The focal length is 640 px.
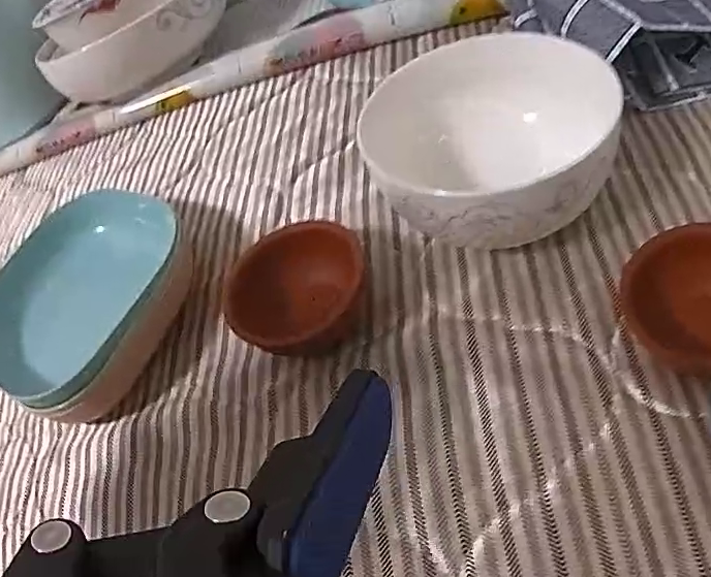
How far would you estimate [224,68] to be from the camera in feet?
1.52

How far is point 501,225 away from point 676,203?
0.10 meters

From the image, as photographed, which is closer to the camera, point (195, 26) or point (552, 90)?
point (552, 90)

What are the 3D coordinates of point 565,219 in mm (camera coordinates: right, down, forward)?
(88, -29, 258)

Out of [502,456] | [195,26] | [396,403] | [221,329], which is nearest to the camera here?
[502,456]

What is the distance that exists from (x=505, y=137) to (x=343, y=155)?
0.11 metres

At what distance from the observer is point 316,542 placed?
0.08 m

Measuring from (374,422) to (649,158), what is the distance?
249 mm

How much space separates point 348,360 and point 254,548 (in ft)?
0.67

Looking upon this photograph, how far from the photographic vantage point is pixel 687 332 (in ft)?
0.74

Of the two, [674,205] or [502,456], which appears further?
[674,205]

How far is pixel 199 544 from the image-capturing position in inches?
3.10

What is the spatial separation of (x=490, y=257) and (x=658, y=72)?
0.490ft

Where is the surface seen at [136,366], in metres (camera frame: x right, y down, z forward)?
(-0.112, 0.040, 0.308)

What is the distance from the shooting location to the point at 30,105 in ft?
1.85

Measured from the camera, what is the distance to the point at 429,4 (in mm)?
417

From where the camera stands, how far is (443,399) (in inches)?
10.12

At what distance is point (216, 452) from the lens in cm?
28.1

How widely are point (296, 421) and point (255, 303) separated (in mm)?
60

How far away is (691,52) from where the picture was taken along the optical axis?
1.024 feet

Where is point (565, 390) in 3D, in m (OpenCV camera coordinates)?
(0.081, 0.041, 0.238)

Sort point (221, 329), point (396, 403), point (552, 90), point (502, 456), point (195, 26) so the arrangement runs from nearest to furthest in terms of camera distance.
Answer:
point (502, 456) < point (396, 403) < point (552, 90) < point (221, 329) < point (195, 26)

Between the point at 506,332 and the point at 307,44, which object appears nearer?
the point at 506,332
